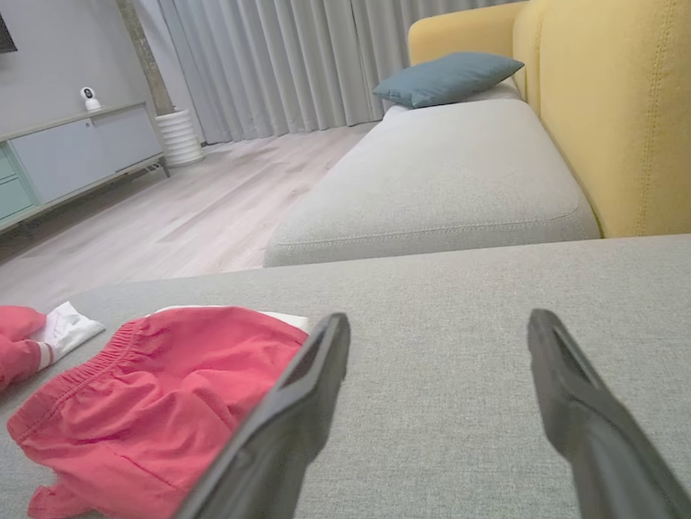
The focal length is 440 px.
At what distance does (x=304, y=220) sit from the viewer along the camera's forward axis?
790 millimetres

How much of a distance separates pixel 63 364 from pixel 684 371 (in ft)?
1.746

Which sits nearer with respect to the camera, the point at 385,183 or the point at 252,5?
the point at 385,183

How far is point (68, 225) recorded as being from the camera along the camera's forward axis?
266.4cm

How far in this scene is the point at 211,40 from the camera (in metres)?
3.966

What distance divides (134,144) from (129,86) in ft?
2.349

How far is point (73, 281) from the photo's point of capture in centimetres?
185.4

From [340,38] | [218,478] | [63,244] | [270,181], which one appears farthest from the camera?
[340,38]

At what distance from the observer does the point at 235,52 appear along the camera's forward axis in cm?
394.0

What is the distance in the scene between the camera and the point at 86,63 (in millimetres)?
3203

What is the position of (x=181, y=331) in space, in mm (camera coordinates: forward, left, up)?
(346, 117, -53)

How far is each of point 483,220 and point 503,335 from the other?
0.361 metres

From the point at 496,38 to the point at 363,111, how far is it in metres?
1.504

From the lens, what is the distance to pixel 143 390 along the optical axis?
0.984ft

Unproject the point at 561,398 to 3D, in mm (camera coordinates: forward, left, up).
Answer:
(75, -40, -26)

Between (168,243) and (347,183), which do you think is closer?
(347,183)

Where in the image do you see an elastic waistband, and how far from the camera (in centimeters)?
[83,377], 30.8 centimeters

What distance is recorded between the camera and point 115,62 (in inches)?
134.66
